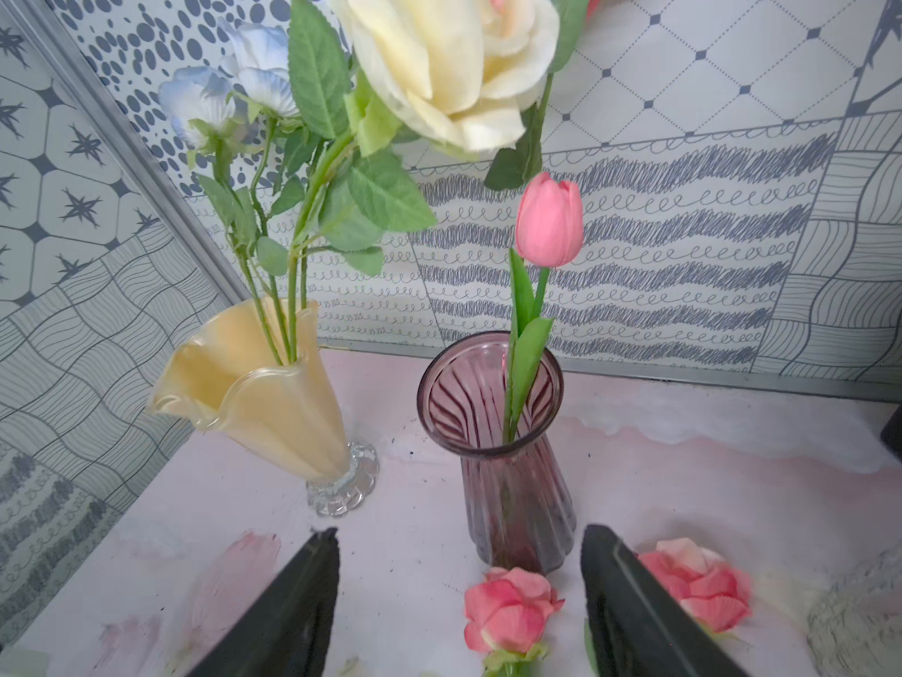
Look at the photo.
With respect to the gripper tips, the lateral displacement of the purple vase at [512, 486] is 4 centimetres right.
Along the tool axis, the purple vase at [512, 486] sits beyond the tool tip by 13 centimetres.
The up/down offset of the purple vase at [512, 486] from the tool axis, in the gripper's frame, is 13 centimetres down.
